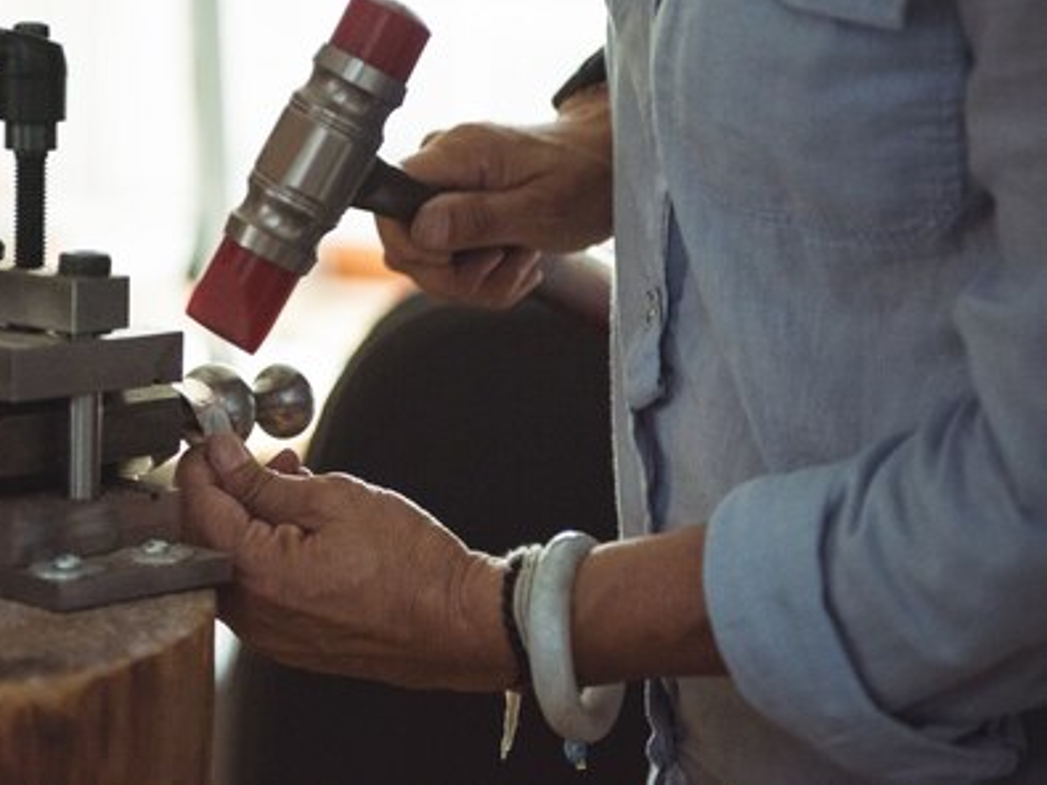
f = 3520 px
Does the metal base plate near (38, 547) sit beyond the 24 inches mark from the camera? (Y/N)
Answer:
Y
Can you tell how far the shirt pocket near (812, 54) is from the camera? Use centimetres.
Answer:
117.0 centimetres
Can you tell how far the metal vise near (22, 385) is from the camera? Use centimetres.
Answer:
118.0 centimetres
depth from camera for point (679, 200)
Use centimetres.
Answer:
123.9 centimetres
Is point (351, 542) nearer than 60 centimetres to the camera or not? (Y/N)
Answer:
N
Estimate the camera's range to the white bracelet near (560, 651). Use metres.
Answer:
1.196 metres
